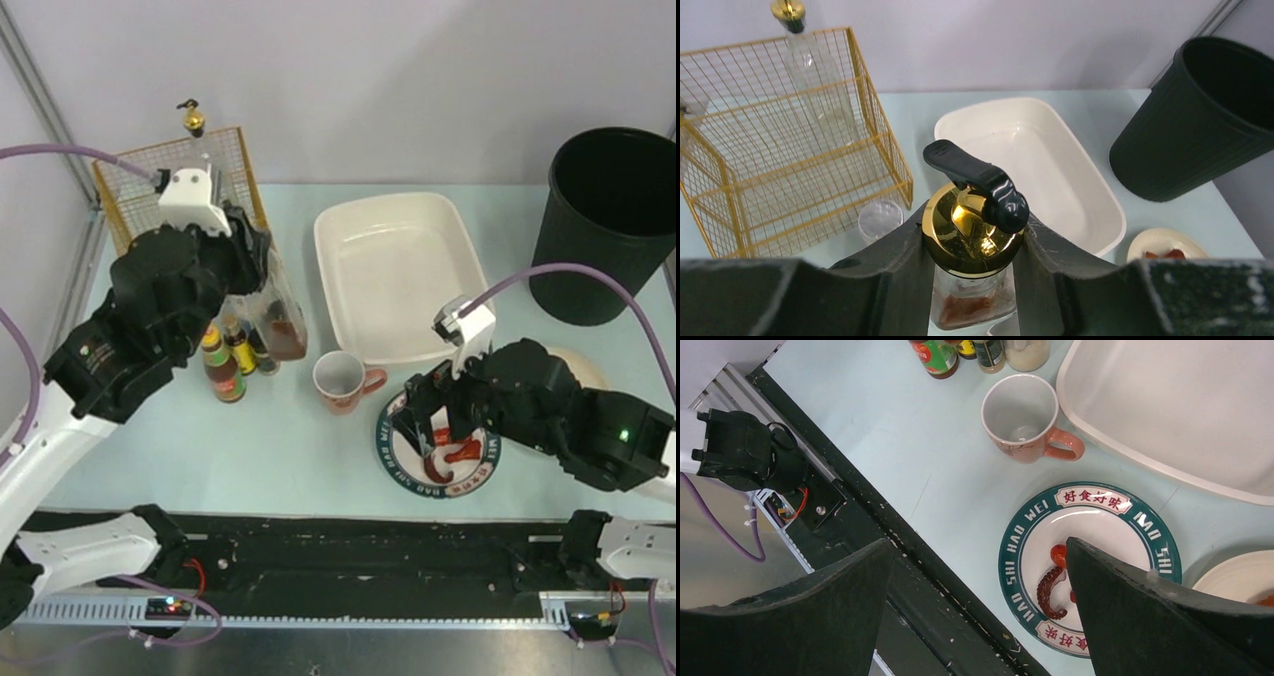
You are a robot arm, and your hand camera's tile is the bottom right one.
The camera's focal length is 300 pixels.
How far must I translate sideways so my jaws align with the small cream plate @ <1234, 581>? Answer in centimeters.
26.6 centimeters to the right.
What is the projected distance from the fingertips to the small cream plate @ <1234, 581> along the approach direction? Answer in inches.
2.2 inches.
